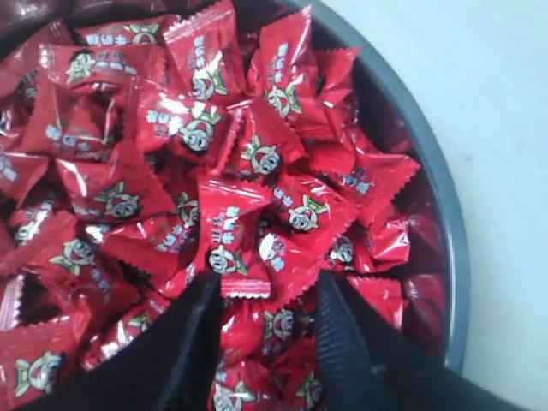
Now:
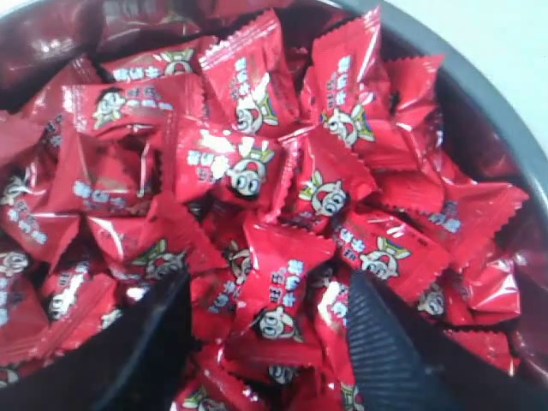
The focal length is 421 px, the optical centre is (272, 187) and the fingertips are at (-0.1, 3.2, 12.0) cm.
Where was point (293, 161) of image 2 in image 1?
[237, 125]
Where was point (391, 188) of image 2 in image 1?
[315, 154]
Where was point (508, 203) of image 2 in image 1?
[405, 171]
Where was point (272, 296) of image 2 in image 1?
[213, 236]
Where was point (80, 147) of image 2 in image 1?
[54, 96]
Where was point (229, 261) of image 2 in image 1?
[179, 208]
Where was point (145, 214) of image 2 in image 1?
[107, 160]
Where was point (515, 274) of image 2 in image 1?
[408, 231]
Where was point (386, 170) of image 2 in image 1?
[312, 139]
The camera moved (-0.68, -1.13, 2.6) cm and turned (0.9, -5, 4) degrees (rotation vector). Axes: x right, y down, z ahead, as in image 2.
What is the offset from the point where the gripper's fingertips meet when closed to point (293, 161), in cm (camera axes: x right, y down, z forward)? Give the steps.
In image 1: (237, 125)
Lens distortion: small
Without the rotation = (237, 125) rotated by (-0.9, 5, -4) degrees = (270, 133)
Disparity in y = 133 - 161 = -28 px
Pixels from centre = 133 - 187 = -54 px
Depth = (focal length * move down - pixels from centre * move ahead) / disparity = (421 * (-1.13) - (-54) * 2.6) / (-28) = (-475.73 - (-140.4)) / (-28) = -335.33 / (-28) = 12.0 cm
Right of the camera = (x - centre x) * depth / focal length = (293 - 272) * 12.0 / 421 = 0.6 cm
Down from the camera = (y - centre y) * depth / focal length = (161 - 187) * 12.0 / 421 = -0.7 cm
Offset = (right, down, depth) - fingertips = (0.6, -0.7, 12.0) - (-0.1, 3.2, 12.0) = (0.7, -3.9, 0.0) cm
Between the fingers? no
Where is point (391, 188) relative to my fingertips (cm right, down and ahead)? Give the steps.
In image 1: (315, 154)
Lens distortion: small
Without the rotation = (315, 154) rotated by (-0.9, 5, -4) degrees = (350, 156)
Disparity in x = 350 - 391 = -41 px
Pixels from centre = 350 - 272 = 78 px
Depth = (focal length * move right - pixels from centre * move ahead) / disparity = (421 * (-0.68) - 78 * 2.6) / (-41) = (-286.28 - 202.8) / (-41) = -489.08 / (-41) = 11.9 cm
Right of the camera = (x - centre x) * depth / focal length = (391 - 272) * 11.9 / 421 = 3.4 cm
Down from the camera = (y - centre y) * depth / focal length = (188 - 187) * 11.9 / 421 = 0.0 cm
Offset = (right, down, depth) - fingertips = (3.4, 0.0, 11.9) - (-0.1, 3.2, 12.0) = (3.5, -3.2, -0.1) cm
Between the fingers? no
